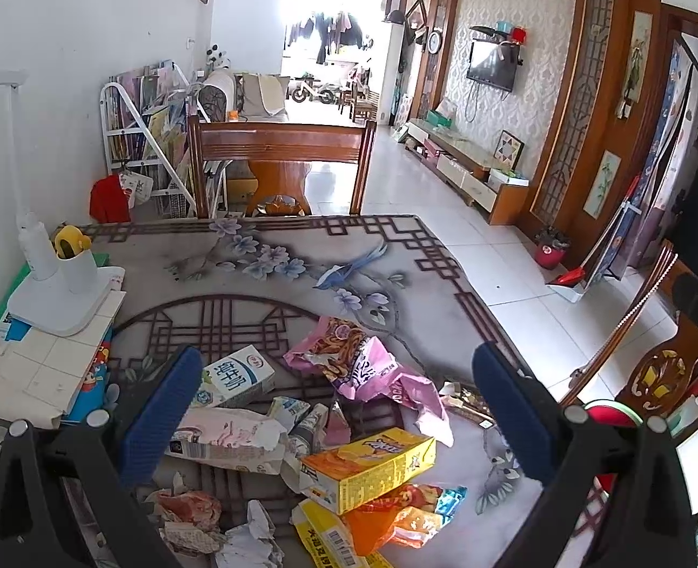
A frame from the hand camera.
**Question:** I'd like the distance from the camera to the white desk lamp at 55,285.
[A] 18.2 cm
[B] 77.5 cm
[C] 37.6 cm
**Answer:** C

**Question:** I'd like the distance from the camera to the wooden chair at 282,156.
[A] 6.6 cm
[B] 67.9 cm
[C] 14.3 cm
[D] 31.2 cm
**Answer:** B

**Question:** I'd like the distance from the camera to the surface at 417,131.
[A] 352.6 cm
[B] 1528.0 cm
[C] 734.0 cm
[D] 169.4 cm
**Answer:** A

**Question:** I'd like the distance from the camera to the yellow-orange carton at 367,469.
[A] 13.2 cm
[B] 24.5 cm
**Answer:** B

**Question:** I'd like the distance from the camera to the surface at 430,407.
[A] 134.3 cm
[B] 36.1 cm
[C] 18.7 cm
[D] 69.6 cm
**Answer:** B

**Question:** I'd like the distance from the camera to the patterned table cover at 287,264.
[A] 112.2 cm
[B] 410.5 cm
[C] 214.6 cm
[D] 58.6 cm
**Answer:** D

